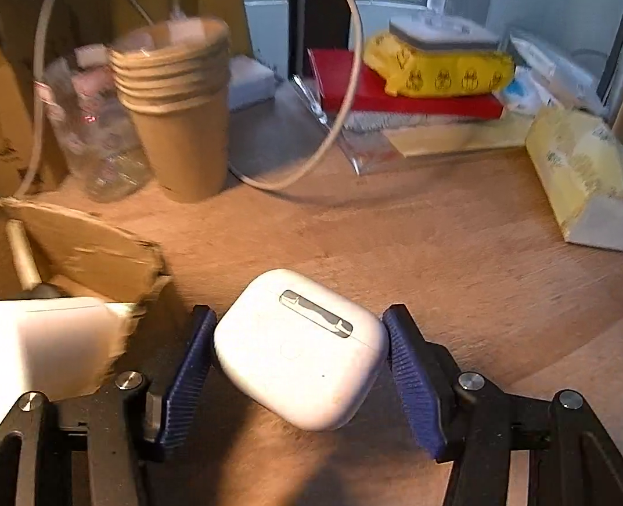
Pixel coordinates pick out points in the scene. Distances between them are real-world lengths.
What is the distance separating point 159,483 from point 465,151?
32.4 centimetres

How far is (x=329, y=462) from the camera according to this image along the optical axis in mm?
143

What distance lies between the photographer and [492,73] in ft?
0.867

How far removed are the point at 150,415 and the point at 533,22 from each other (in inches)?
100.37

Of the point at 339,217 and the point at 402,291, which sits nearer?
the point at 402,291

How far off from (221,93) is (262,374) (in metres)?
0.160

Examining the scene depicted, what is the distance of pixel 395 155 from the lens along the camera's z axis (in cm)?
28.0

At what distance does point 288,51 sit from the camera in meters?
0.443

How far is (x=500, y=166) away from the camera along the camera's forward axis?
0.915 feet

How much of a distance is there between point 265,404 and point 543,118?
1.006 feet

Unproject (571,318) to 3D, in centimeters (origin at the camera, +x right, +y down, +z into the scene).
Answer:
(17.0, 4.8, 18.7)

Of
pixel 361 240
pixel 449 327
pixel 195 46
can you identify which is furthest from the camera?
pixel 361 240

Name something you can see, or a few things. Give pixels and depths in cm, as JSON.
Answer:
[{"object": "desk", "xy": [508, 279], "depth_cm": 20.8}]

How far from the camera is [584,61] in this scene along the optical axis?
4.656ft

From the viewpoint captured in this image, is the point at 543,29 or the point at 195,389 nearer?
the point at 195,389

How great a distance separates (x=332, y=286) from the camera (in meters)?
0.203

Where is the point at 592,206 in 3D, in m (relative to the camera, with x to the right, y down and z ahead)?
(0.197, -0.026, 0.192)

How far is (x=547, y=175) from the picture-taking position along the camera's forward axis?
0.242 m
